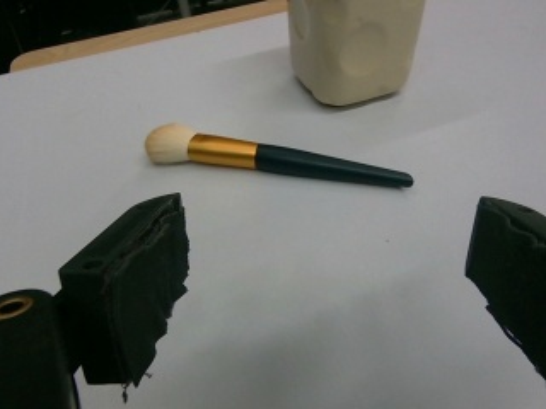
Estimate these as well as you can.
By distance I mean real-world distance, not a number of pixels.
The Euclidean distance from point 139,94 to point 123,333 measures 29.5 centimeters.
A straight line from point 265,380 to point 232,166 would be 13.7 centimeters long.
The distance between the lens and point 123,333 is 6.9 centimeters.
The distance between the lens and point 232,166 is 24.8 centimeters.
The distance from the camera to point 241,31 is 39.7 centimeters.
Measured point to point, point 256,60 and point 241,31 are 7.0 centimeters apart.
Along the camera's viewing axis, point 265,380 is 15.8 centimeters out.
